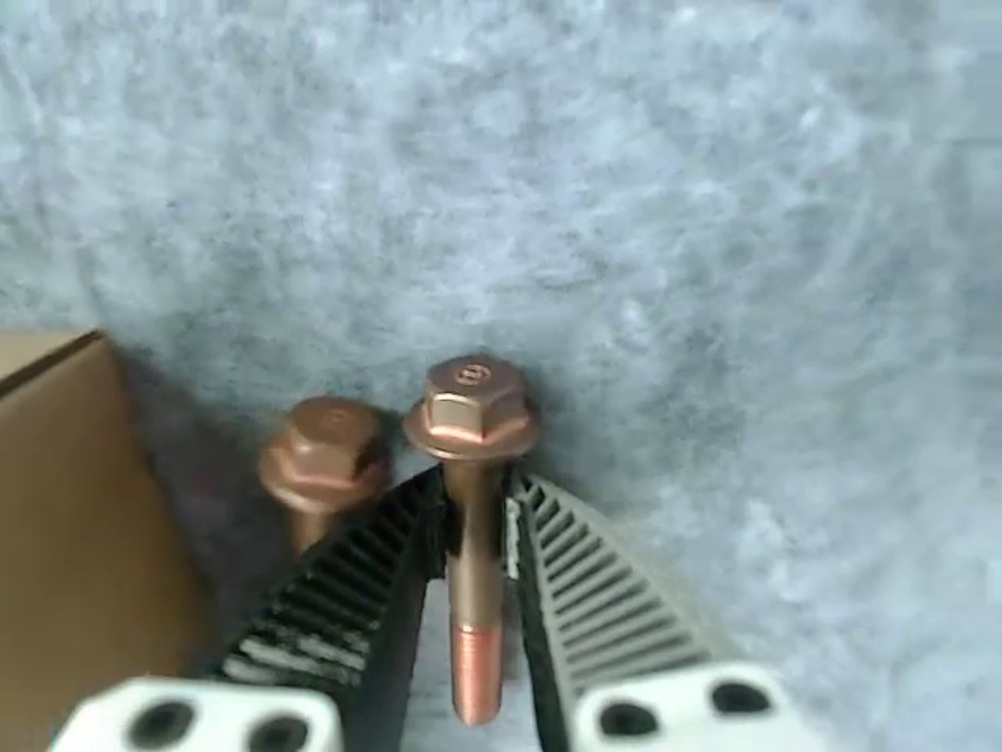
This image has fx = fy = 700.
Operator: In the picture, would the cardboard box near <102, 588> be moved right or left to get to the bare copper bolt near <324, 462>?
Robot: Right.
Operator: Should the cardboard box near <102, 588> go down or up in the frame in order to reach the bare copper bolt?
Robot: Up.
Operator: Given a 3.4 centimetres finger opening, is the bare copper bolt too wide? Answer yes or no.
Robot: No.
